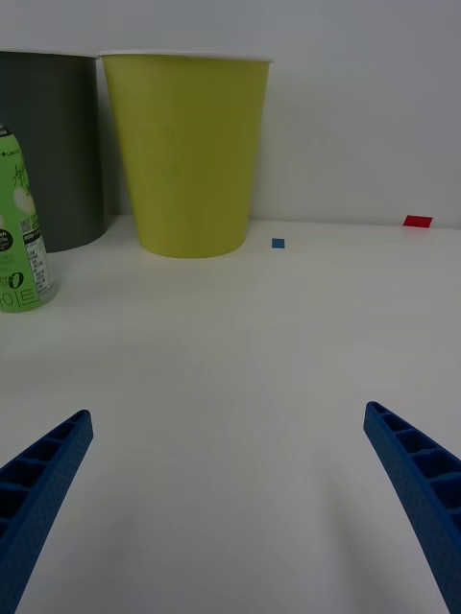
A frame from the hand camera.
**Question:** How far is the surface at column 61, row 88 from me, looking through this camera? (in m)
**Answer:** 0.42

**Question:** How far is the surface at column 161, row 353 from me, looking through this camera? (in m)
**Answer:** 0.33

**Question:** How far is the surface at column 194, row 566 from me, looking through this camera? (in m)
**Answer:** 0.19

